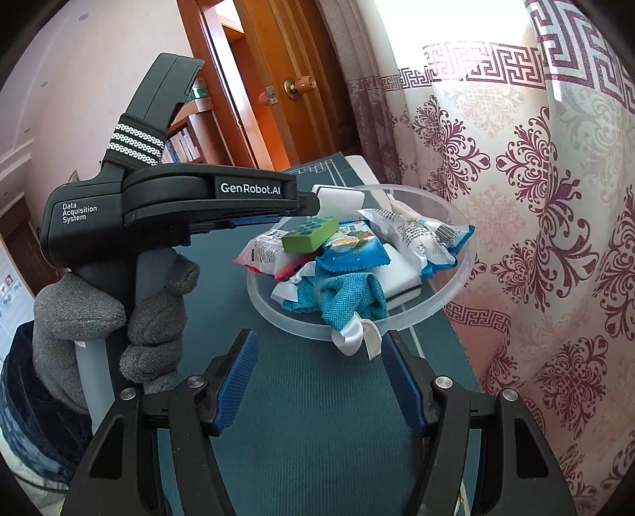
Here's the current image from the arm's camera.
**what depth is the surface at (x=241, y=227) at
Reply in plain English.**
The surface at (x=241, y=227) lies at roughly 41.0 centimeters from the camera.

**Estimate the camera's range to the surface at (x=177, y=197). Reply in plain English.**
The surface at (x=177, y=197) lies at roughly 7.5 centimeters from the camera.

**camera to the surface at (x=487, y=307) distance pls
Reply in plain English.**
From the viewpoint of this photo, the surface at (x=487, y=307) is 33.6 centimeters away.

